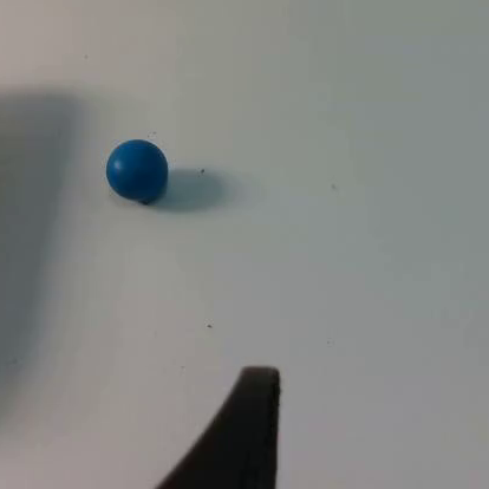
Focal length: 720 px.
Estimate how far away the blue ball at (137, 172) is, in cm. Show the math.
Actual size: about 4.2 cm
Edge pixels: (137, 139), (137, 200)
Size in pixels = 200 - 139 = 61 px
Distance = focal length * actual size / size in pixels = 720 * 4.2 / 61 = 49.6 cm
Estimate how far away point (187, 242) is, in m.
0.50
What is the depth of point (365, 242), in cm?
49.1
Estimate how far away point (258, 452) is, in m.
0.09
